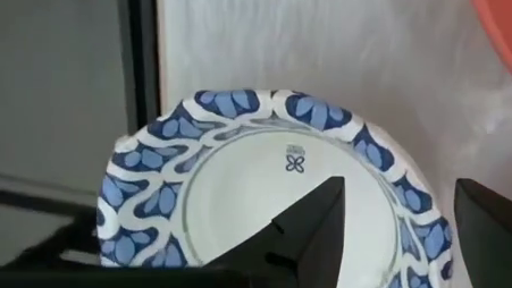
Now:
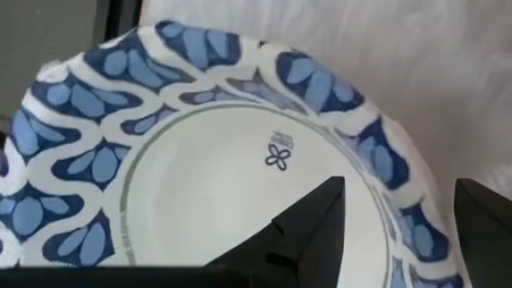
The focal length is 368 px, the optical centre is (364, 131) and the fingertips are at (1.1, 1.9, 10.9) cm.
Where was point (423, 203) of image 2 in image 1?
[407, 175]
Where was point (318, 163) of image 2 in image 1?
[327, 162]
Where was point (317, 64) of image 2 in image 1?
[314, 98]
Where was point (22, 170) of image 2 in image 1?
[115, 218]
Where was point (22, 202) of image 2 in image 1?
[119, 241]
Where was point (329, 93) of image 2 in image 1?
[327, 117]
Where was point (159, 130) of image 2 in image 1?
[200, 164]
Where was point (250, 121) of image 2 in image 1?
[268, 142]
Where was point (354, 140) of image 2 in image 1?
[351, 143]
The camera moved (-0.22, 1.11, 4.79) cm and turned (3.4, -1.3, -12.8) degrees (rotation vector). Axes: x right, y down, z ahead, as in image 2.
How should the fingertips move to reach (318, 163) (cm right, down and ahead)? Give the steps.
In image 1: (327, 162)
Lens distortion: small
Without the rotation = (327, 162) rotated by (-3.4, 1.3, 12.8) degrees = (327, 176)
Shift in y = 176 - 163 = 13 px
Pixels from centre = 176 - 131 = 45 px
Depth = (focal length · move down - pixels from centre · move ahead) / shift = (368 · 1.11 - 45 · 4.79) / 13 = (408.48 - 215.55) / 13 = 192.93 / 13 = 14.8 cm
Right of the camera = (x - centre x) · depth / focal length = (318 - 364) · 14.8 / 368 = -1.9 cm
Down from the camera = (y - centre y) · depth / focal length = (163 - 131) · 14.8 / 368 = 1.3 cm
From the fingertips = (right, down, depth) - fingertips = (-1.9, 1.3, 14.8) - (1.1, 1.9, 10.9) = (-3.0, -0.6, 3.9) cm
If I closed now, would that point be between the fingertips? no
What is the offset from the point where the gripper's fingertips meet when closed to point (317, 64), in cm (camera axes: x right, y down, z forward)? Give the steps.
In image 1: (314, 98)
Lens distortion: small
Without the rotation = (314, 98) rotated by (-3.4, 1.3, 12.8) degrees = (329, 111)
Shift in y = 111 - 64 = 47 px
Pixels from centre = 111 - 131 = -20 px
Depth = (focal length · move down - pixels from centre · move ahead) / shift = (368 · 1.11 - (-20) · 4.79) / 47 = (408.48 - (-95.8)) / 47 = 504.28 / 47 = 10.7 cm
Right of the camera = (x - centre x) · depth / focal length = (317 - 364) · 10.7 / 368 = -1.4 cm
Down from the camera = (y - centre y) · depth / focal length = (64 - 131) · 10.7 / 368 = -1.9 cm
From the fingertips = (right, down, depth) - fingertips = (-1.4, -1.9, 10.7) - (1.1, 1.9, 10.9) = (-2.5, -3.8, -0.2) cm
If I closed now, would that point be between the fingertips? no
